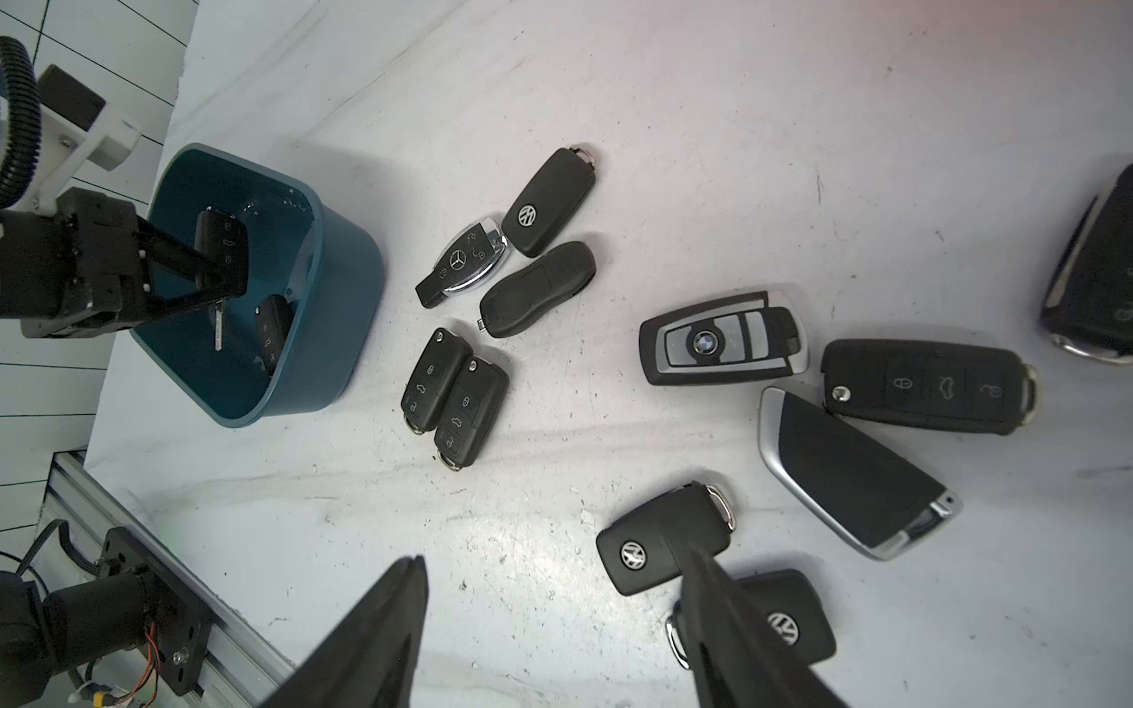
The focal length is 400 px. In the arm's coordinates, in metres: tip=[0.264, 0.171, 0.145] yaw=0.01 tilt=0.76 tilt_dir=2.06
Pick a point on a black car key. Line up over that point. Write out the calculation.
Black car key: pixel (220, 239)
Going straight down, the gripper lands at: (644, 506)
Offset right in the image ≈ -0.317 m
Offset up in the image ≈ 0.172 m
Image right, in the arm's axes = (cos(yaw), sin(yaw)) = (cos(0.01), sin(0.01)) = (1.000, 0.010)
Image up, in the arm's axes = (-sin(yaw), cos(yaw)) = (-0.010, 1.000)
Move = offset right · image right + offset up · image up = -0.317 · (1.000, 0.010) + 0.172 · (-0.010, 1.000) = (-0.319, 0.169) m
New position = tip + move = (0.264, 0.171) + (-0.319, 0.169) = (-0.055, 0.340) m
Length of the move = √((-0.319)² + 0.169²) = 0.361 m
Lined up before the move (within 0.02 m)? 0.361 ≥ 0.02, so no
